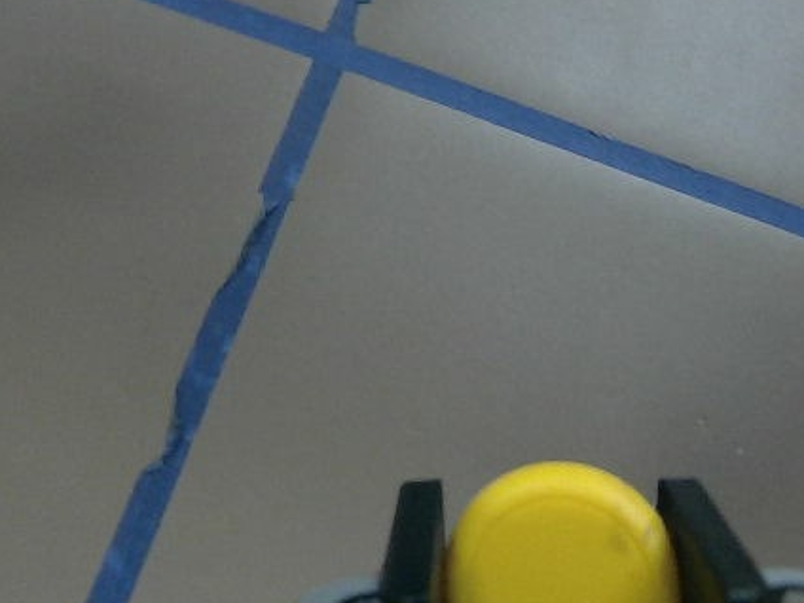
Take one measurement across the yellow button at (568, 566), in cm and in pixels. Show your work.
Physical size ≈ 3.6 cm
Opposite edges: (446, 566), (674, 566)
Size in the image = 674 − 446 = 228 px
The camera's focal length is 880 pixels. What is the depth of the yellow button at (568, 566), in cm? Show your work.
Distance from the camera = focal length × physical size ÷ size in the image = 880 × 3.6 ÷ 228 = 13.9 cm
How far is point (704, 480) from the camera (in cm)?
26.2
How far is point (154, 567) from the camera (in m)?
0.230
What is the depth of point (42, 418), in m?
0.235
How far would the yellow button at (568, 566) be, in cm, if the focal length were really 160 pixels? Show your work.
Distance from the camera = focal length × physical size ÷ size in the image = 160 × 3.6 ÷ 228 = 2.5 cm
